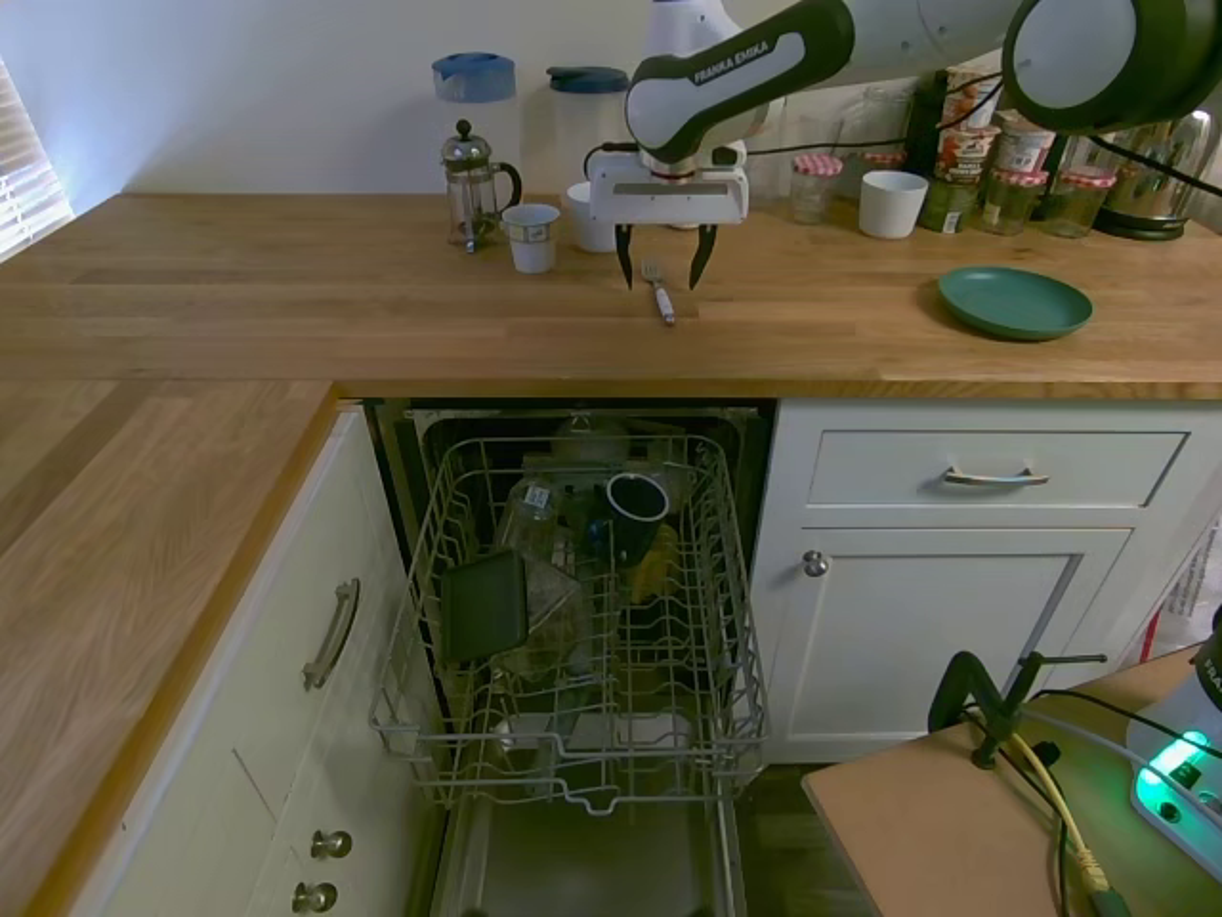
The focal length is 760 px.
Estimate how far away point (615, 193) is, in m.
0.931
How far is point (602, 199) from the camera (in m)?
0.935
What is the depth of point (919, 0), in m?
0.566
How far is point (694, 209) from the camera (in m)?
0.946
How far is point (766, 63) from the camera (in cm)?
64.2
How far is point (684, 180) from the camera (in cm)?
91.2
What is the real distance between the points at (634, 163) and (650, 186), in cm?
3.3
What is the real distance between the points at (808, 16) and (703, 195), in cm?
33.5
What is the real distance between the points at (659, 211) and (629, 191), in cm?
4.5
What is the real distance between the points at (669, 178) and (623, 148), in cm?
6.6
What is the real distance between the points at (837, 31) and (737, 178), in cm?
31.8
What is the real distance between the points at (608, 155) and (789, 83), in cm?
32.0
